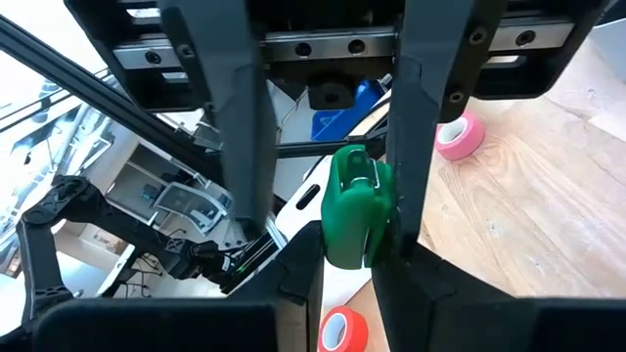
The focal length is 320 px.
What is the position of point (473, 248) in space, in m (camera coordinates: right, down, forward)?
(0.161, 0.072, 0.317)

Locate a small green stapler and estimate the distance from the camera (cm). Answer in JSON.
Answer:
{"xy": [354, 199], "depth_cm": 8.0}

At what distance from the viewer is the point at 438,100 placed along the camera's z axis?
0.085m

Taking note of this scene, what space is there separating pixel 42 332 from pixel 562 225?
33.3 cm

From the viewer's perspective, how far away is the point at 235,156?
0.084 m

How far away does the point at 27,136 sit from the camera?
12.116 feet

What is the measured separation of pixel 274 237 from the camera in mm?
573

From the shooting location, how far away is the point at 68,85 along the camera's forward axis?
0.466 m

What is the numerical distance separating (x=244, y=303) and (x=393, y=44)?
103mm

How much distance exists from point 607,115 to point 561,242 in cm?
13.0

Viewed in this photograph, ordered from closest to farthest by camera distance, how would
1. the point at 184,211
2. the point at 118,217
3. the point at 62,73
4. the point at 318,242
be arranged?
the point at 318,242, the point at 62,73, the point at 118,217, the point at 184,211

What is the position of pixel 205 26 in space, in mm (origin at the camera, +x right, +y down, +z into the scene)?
(-32, -44, 92)

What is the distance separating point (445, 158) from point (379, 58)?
34.2cm

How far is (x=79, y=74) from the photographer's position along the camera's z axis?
46.7 centimetres

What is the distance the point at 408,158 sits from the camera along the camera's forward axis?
8.2 cm

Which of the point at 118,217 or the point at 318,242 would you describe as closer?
the point at 318,242

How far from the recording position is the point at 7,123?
3.064 meters

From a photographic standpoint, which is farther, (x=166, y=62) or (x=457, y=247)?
(x=457, y=247)
